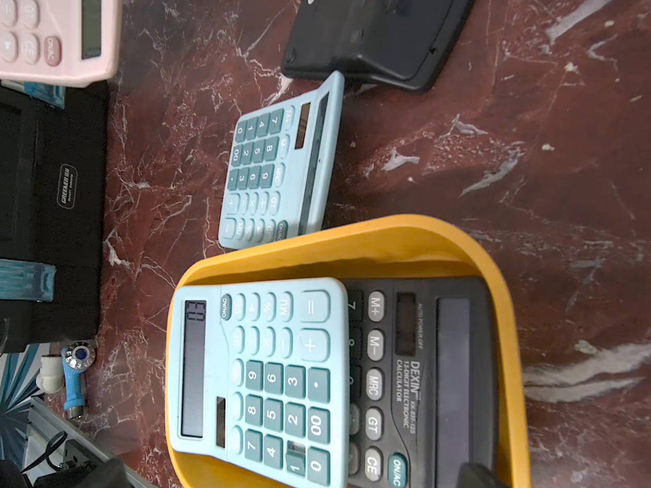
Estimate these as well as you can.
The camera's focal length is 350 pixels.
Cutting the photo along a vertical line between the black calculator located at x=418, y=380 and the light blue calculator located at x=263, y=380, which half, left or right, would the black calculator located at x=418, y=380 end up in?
Right.
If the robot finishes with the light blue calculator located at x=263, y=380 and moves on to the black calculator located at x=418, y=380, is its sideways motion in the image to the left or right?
Right.
